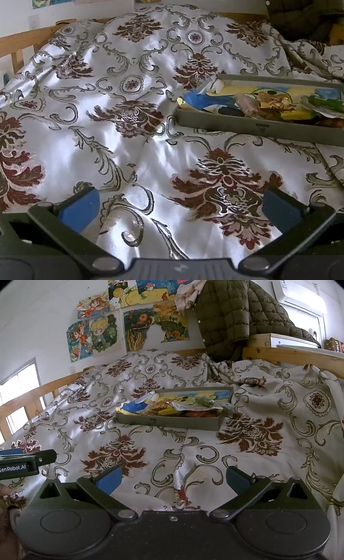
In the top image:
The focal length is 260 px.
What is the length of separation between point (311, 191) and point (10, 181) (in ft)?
1.268

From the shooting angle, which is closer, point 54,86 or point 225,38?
point 54,86

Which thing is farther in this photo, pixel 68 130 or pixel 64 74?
pixel 64 74

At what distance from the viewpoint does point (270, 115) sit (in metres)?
0.427

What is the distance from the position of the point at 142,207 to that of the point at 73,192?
109 millimetres

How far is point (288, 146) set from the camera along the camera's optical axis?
39.9cm

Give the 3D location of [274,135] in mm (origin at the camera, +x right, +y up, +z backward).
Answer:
(179, 6, -424)

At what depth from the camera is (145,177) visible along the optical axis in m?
0.326

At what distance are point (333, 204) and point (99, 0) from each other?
1.287m

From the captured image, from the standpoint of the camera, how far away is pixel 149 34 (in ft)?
2.573

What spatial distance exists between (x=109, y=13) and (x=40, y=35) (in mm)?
443

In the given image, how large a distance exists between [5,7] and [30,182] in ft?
4.353

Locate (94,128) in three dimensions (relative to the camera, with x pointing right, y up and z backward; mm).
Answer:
(-125, 17, -399)

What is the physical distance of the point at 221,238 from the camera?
0.770 ft

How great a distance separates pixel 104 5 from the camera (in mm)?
1134

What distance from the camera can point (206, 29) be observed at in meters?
0.827

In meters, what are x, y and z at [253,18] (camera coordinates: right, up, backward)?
(0.417, 0.622, -1.160)

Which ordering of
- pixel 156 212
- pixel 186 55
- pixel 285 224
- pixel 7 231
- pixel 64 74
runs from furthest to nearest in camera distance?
pixel 186 55
pixel 64 74
pixel 156 212
pixel 285 224
pixel 7 231

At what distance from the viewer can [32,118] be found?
0.344 meters

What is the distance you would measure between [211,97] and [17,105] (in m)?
0.431

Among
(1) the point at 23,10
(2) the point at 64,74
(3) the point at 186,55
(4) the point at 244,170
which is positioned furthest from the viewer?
(1) the point at 23,10

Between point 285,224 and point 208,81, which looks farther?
point 208,81

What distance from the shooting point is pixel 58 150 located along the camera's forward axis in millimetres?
326
